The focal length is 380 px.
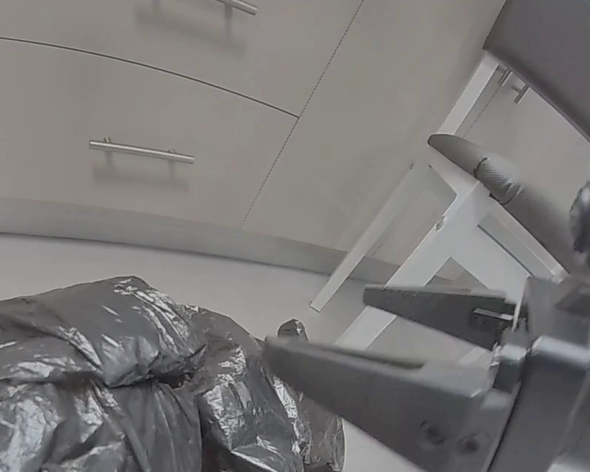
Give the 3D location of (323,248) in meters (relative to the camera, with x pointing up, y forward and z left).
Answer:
(-0.028, 0.919, -0.065)

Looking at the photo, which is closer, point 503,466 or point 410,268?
point 503,466

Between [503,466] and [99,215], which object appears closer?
[503,466]

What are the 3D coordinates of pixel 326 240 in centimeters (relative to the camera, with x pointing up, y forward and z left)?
(-0.8, 85.5, -6.8)

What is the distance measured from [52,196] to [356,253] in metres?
0.57

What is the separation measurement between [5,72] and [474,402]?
1.775 feet

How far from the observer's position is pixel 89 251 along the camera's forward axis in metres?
0.63

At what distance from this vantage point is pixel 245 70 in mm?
546

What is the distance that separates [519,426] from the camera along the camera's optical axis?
8.7 centimetres

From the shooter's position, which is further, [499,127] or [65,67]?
[499,127]

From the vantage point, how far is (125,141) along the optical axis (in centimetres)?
52.2

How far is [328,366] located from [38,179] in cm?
54.1

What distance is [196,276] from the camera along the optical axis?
2.396 ft

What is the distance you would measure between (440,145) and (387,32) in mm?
208

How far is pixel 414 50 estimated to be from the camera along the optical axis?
64.3 cm

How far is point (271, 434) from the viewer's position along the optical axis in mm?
94

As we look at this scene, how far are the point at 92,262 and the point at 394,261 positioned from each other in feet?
2.37

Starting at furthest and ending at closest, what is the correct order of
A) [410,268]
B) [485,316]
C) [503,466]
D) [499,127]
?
[499,127], [410,268], [485,316], [503,466]

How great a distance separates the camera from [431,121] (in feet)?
2.50

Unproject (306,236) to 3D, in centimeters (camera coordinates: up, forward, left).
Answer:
(-0.1, 82.2, -2.3)

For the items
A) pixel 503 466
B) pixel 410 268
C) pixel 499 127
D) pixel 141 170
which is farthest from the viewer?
pixel 499 127

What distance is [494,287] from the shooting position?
1.262 feet

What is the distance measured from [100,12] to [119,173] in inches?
8.92
